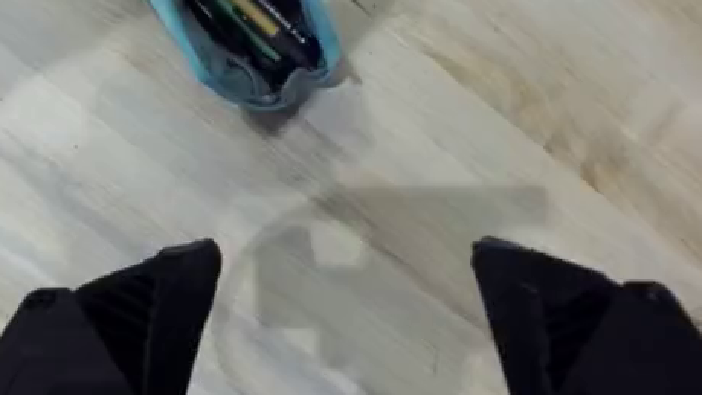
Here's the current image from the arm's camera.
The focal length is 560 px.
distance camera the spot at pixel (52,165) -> Depth: 0.403 m.
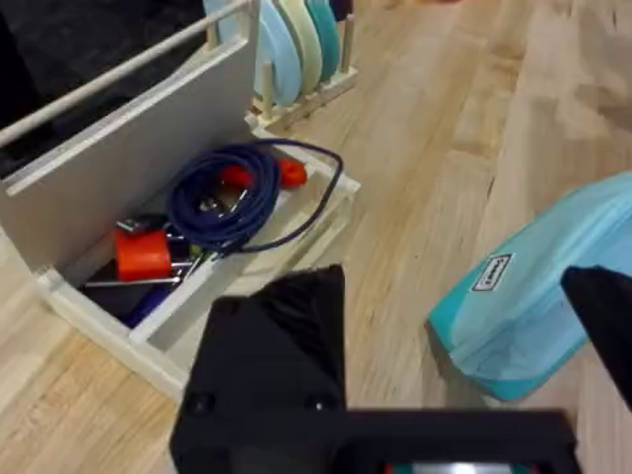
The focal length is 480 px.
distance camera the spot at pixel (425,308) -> Depth: 0.337 m.
